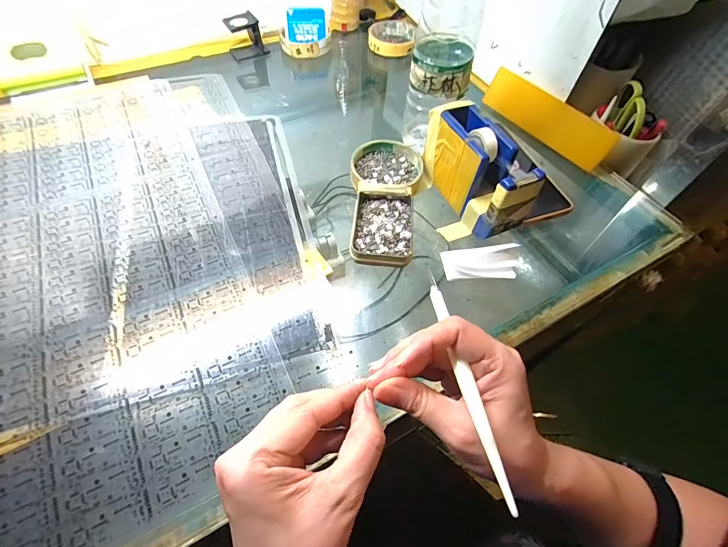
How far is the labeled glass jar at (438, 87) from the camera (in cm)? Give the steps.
Edges: (444, 33), (421, 154)
Physical span ~ 14.2 cm
Span in the image = sqrt((444 - 421)**2 + (154 - 33)**2) = 123 px
Focal length ~ 370 px
Distance from the camera = focal length * physical span / span in the image = 370 * 14.2 / 123 = 42.7 cm
